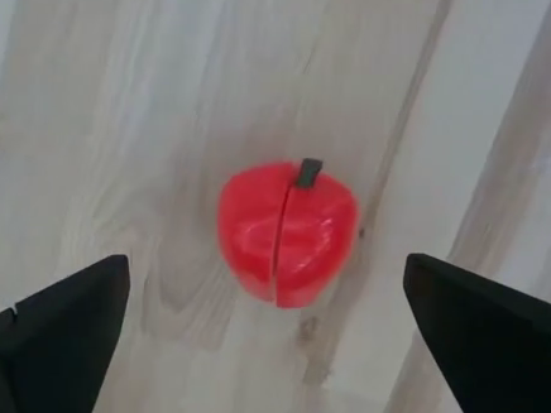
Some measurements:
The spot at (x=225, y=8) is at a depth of 18.1 centimetres.
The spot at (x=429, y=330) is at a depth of 10.2 centimetres.
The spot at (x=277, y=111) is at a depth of 19.0 centimetres.
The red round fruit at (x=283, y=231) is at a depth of 15.0 centimetres.
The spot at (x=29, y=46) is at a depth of 17.7 centimetres.
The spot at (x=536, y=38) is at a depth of 19.2 centimetres.
